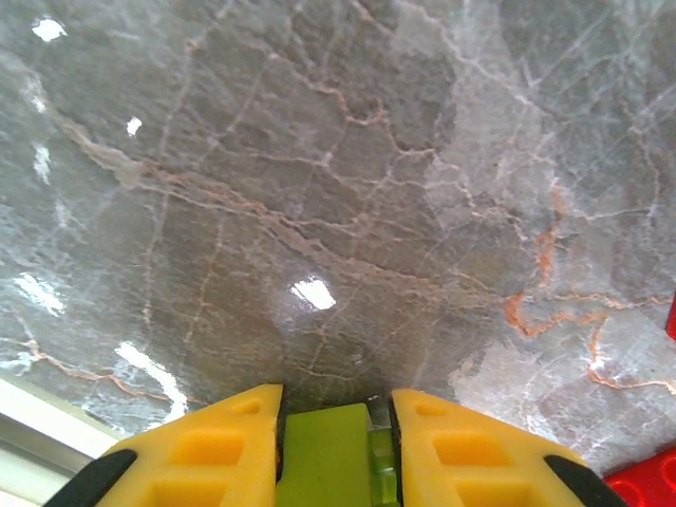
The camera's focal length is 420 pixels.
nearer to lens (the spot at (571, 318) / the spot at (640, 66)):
the spot at (640, 66)
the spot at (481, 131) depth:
0.065 m
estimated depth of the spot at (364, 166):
0.066 m
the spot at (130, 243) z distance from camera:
0.069 m
